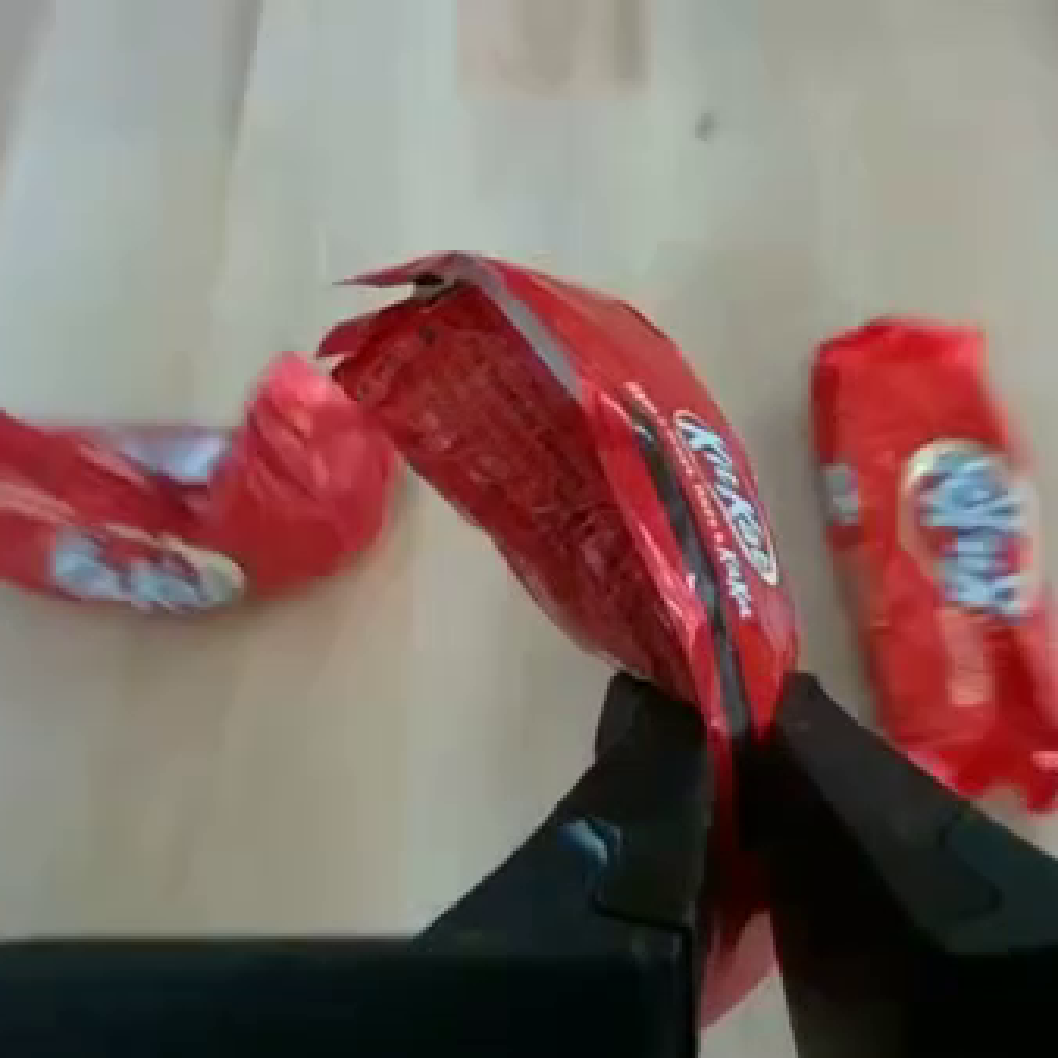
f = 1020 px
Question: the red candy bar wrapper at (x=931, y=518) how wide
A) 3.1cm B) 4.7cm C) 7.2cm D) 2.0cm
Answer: A

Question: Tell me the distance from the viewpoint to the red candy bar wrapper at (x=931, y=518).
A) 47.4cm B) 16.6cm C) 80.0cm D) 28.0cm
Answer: B

